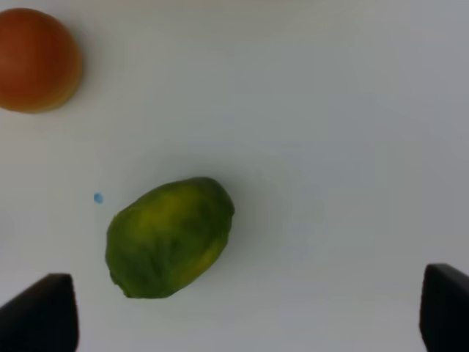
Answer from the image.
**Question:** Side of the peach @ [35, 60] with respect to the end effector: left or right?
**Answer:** left

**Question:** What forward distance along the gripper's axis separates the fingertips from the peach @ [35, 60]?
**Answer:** about 186 millimetres

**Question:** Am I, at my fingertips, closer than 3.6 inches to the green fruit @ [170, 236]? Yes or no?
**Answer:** no

